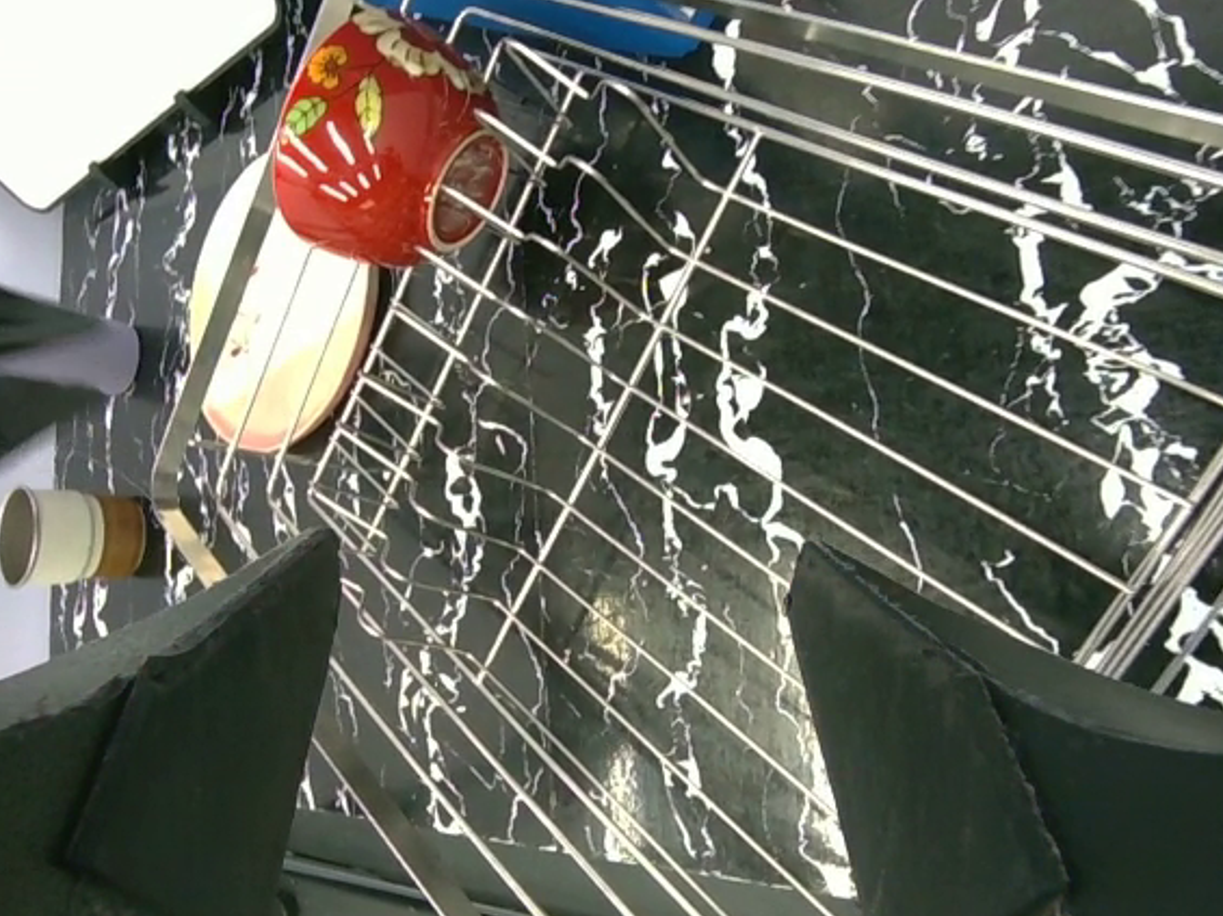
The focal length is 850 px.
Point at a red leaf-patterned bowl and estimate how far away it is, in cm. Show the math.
Location: (382, 133)
Edges: (357, 257), (432, 31)
Size in the image = sqrt((432 - 357)**2 + (257 - 31)**2) = 238 px
Physical size ~ 10.2 cm
Distance = focal length * physical size / size in the image = 850 * 10.2 / 238 = 36.4 cm
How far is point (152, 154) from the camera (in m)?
0.727
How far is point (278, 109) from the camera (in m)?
0.606
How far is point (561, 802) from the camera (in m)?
0.402
